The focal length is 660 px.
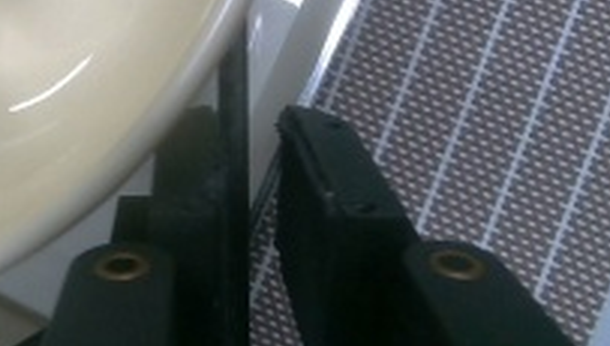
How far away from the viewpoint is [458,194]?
14.1 cm

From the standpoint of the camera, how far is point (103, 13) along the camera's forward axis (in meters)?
0.116

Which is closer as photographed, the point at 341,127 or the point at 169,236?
the point at 169,236

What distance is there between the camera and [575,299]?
144 mm

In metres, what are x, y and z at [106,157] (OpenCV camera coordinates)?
(-0.019, -0.001, 0.060)

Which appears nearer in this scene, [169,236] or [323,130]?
[169,236]

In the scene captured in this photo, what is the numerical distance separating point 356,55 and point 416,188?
30 mm

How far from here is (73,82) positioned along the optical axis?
0.378 feet

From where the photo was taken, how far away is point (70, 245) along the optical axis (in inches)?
5.03

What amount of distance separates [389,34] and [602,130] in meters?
0.047

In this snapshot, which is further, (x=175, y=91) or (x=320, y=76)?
(x=320, y=76)

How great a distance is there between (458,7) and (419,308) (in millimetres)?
87

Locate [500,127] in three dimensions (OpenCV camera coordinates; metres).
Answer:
(0.039, -0.010, 0.141)

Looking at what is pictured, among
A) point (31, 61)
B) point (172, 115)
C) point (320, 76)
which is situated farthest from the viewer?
point (320, 76)

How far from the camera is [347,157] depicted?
88mm

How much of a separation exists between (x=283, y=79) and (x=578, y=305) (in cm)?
7.4

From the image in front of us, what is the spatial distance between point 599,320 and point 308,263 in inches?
3.39

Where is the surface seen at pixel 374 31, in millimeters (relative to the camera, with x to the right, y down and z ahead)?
(14, -29, 137)

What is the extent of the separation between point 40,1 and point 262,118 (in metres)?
0.050

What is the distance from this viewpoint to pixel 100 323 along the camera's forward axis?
60 millimetres

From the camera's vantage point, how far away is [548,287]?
143 mm

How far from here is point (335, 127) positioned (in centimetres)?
9.6

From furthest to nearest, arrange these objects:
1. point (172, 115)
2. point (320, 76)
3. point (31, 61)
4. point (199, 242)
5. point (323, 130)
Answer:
point (320, 76), point (31, 61), point (323, 130), point (199, 242), point (172, 115)
